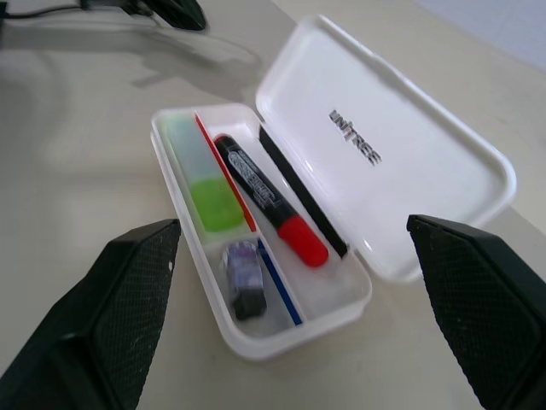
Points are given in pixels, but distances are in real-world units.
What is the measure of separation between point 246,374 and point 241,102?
235mm

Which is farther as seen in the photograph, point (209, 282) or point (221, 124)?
point (221, 124)

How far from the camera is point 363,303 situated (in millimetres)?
173

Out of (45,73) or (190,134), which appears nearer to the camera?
(190,134)

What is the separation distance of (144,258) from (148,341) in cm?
1.9

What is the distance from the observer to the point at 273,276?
18.5 centimetres

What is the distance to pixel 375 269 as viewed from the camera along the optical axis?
0.182 m

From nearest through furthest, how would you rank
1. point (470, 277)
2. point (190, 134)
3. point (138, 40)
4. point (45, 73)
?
point (470, 277), point (190, 134), point (45, 73), point (138, 40)

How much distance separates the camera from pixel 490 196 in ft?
0.483

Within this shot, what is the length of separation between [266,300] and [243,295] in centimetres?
2.0

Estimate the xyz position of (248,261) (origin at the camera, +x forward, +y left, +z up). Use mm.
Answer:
(176, 11, -30)

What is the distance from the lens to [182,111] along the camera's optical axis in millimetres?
257

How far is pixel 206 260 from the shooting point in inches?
6.80

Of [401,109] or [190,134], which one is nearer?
[401,109]

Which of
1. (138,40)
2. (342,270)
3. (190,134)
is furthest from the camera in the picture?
(138,40)

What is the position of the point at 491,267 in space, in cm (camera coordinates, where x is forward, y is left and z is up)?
(6.7, -4.5, -1.3)

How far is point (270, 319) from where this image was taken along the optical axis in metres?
0.171

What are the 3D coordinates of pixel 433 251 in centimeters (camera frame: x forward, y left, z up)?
(8.8, -4.3, -1.3)

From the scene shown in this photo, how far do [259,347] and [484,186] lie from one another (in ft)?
0.408

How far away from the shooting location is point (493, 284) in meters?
0.065

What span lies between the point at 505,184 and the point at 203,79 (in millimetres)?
275

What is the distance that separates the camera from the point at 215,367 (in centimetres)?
15.2
